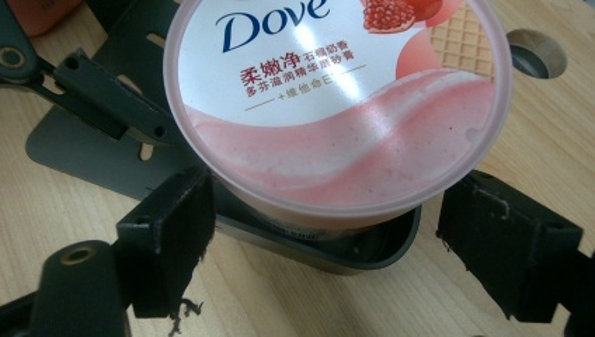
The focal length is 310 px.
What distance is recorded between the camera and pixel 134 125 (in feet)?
0.294

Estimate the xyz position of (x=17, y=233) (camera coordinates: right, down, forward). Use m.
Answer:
(-0.150, 0.035, 0.163)

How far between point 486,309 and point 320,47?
0.545 ft

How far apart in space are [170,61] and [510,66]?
9.1cm

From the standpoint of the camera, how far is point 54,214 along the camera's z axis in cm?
16.8

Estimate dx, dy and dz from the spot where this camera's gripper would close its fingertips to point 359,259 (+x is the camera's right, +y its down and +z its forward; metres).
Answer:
(0.025, 0.043, 0.053)

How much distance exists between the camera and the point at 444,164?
0.068m

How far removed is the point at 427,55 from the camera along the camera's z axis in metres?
0.076

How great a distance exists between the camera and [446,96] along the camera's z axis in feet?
0.239

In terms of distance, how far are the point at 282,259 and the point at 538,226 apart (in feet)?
0.408

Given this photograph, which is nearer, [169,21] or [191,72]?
[191,72]

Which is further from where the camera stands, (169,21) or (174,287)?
(169,21)

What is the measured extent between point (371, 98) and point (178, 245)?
0.185 feet

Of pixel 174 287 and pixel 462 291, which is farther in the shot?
pixel 462 291

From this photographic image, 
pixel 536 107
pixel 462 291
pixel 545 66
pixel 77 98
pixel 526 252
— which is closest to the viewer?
pixel 526 252

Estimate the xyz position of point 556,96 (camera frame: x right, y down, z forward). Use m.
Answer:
(0.189, -0.052, 0.220)

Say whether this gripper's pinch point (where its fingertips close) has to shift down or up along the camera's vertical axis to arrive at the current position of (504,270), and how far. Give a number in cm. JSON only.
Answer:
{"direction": "down", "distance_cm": 1.7}

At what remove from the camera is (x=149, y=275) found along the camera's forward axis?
62mm

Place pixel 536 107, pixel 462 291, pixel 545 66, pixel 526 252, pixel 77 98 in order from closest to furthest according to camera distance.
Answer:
1. pixel 526 252
2. pixel 77 98
3. pixel 462 291
4. pixel 536 107
5. pixel 545 66

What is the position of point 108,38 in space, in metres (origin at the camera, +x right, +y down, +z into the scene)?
(-0.133, -0.092, 0.214)

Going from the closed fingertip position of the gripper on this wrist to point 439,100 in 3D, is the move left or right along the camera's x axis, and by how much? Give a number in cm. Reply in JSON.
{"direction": "right", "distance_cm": 2.5}

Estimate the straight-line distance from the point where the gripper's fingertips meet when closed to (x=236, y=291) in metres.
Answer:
0.084

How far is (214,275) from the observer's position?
0.527 ft

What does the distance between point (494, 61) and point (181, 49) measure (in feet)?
0.278

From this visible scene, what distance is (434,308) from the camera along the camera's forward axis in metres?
0.161

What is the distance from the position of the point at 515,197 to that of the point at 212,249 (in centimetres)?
14.0

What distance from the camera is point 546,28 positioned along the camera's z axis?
0.247m
